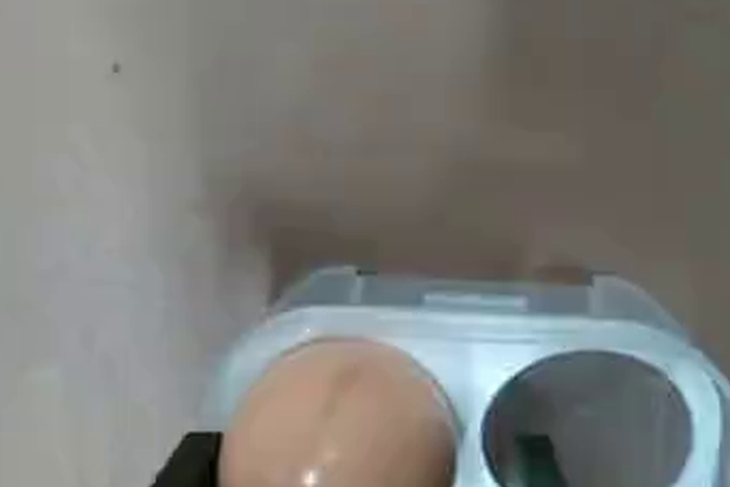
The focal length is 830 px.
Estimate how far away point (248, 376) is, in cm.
14.9
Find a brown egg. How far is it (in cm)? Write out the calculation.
Position in the image: (338, 443)
Endpoints: (220, 468), (453, 468)
Size in the image = 453 - 220 = 233 px
Actual size ≈ 3.9 cm
Depth = focal length · actual size / size in the image = 830 · 3.9 / 233 = 13.9 cm
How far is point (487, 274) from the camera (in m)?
0.186
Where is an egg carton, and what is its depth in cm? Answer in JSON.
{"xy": [477, 332], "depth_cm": 15.0}
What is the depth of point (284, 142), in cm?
18.1
